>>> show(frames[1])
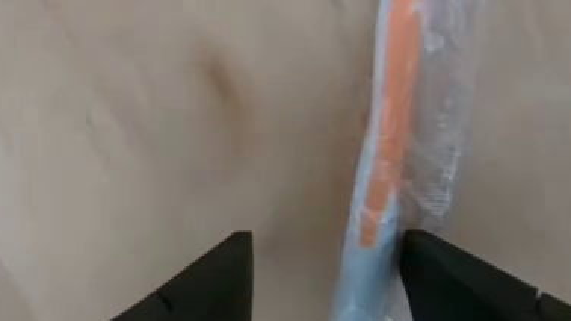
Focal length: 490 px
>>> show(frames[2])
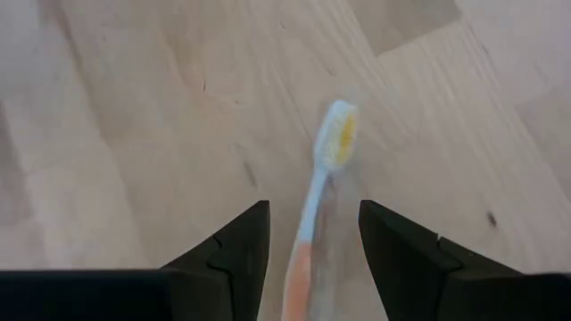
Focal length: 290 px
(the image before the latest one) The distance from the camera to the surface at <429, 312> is 9 cm.
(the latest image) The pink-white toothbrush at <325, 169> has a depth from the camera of 13 cm.
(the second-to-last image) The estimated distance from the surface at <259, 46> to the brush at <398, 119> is 3 cm.
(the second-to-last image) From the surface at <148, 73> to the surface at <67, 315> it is 6 cm.
